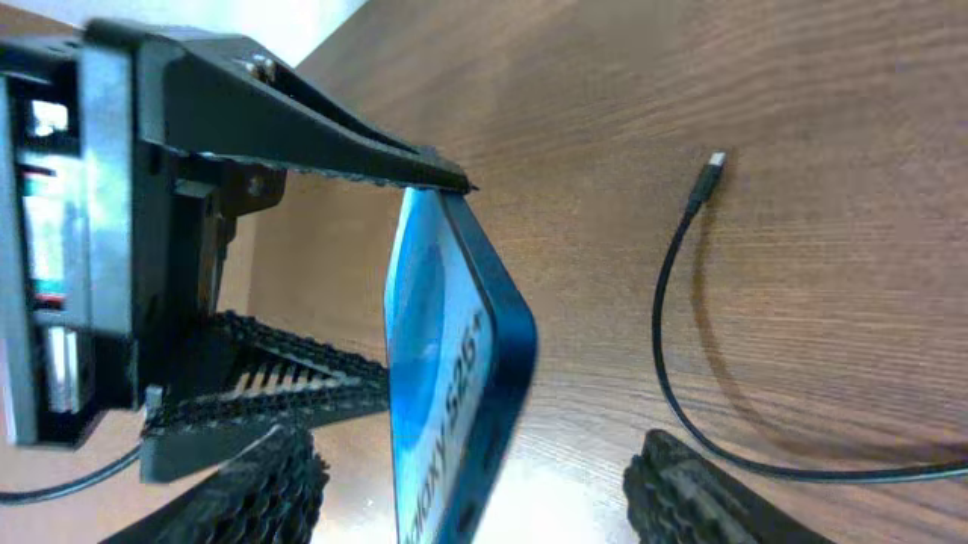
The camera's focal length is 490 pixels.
Along the approach axis only, how far from the fingertips to the phone? Answer: Approximately 0.012 meters.
Gripper aimed at the phone, within 0.01 meters? Answer: No.
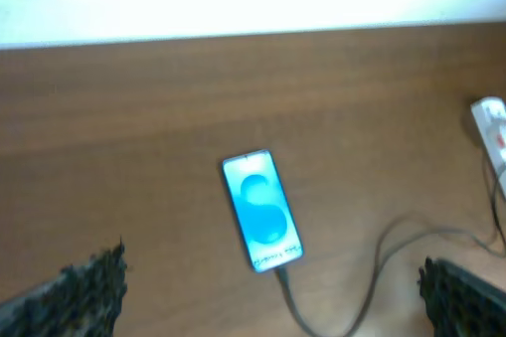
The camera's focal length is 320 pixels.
Along the approach axis only, how far from the fingertips to the phone? Answer: Approximately 0.308 meters.
